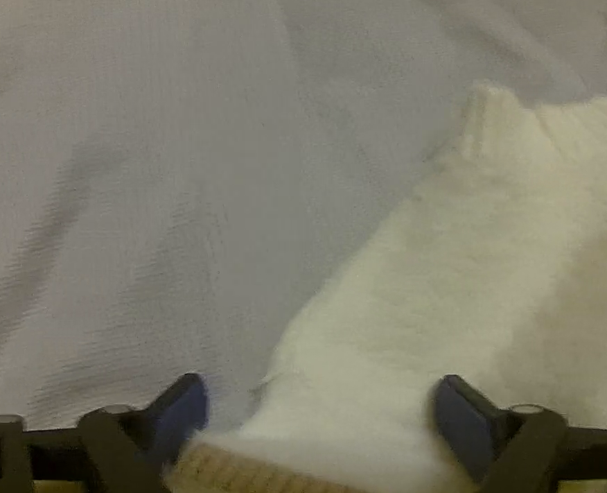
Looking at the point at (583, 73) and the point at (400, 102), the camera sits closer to the point at (400, 102).
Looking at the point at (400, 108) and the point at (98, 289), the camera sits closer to the point at (98, 289).
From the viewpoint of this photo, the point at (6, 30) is 18 cm away.
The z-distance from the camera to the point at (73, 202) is 17 cm.
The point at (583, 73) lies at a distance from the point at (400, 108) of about 13 cm.
